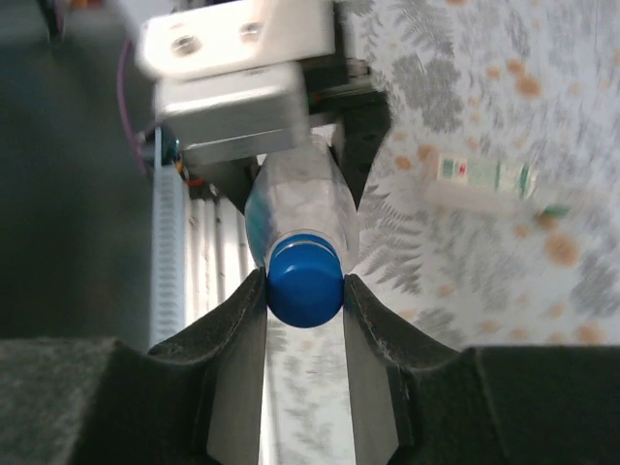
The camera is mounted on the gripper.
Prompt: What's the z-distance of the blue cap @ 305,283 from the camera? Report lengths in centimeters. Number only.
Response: 12.8

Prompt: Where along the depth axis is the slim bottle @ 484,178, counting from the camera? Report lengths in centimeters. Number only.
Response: 44.9

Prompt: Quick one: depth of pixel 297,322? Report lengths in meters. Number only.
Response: 0.094

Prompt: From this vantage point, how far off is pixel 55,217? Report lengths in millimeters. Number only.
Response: 512

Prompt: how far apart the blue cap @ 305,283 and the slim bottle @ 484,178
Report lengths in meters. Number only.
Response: 0.390

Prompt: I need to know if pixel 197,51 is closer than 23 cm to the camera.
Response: yep

